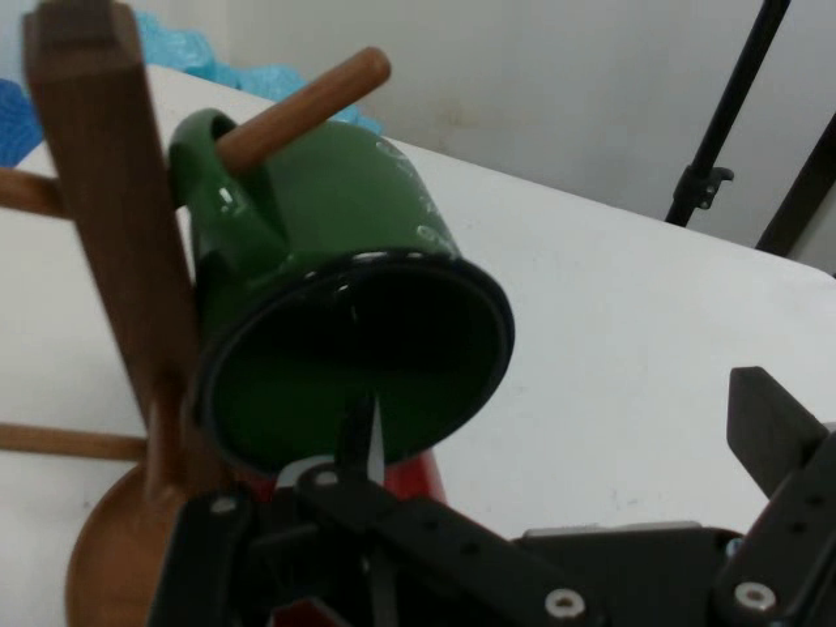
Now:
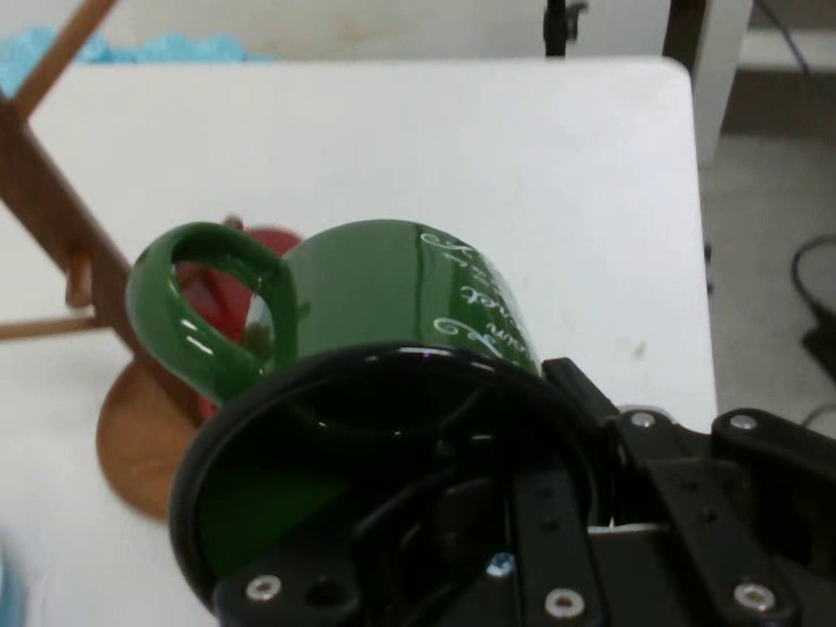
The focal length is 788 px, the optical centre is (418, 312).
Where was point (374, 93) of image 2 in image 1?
[498, 209]
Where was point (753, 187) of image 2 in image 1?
hidden
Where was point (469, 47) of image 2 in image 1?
[568, 169]
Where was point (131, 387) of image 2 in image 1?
[135, 495]
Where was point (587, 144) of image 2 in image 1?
[733, 345]
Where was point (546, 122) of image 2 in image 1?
[689, 304]
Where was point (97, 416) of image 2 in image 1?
[80, 513]
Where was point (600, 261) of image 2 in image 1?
[731, 499]
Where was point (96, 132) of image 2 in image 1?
hidden
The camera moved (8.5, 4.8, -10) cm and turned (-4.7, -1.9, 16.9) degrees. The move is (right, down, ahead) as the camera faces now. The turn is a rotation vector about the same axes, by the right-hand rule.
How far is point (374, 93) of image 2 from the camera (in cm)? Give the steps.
Match in image 1: (498, 209)
Lens distortion: small
With the camera's turn undone = (498, 209) rotated by (4.7, 1.9, -16.9) degrees = (482, 120)
Parallax in x = 482 - 374 = 108 px
Pixels from centre = 482 - 418 = 64 px
Depth = (focal length * move right - pixels from centre * move ahead) / parallax = (788 * 8.5 - 64 * (-10)) / 108 = (6698 - (-640)) / 108 = 7338 / 108 = 67.9 cm
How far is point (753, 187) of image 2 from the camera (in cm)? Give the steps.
Match in image 1: hidden, so can't triangulate
Estimated depth: about 126.1 cm
